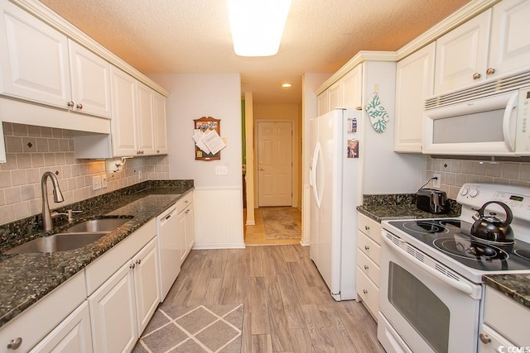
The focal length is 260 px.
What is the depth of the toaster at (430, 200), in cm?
194.6
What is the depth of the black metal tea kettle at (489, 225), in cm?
134.8
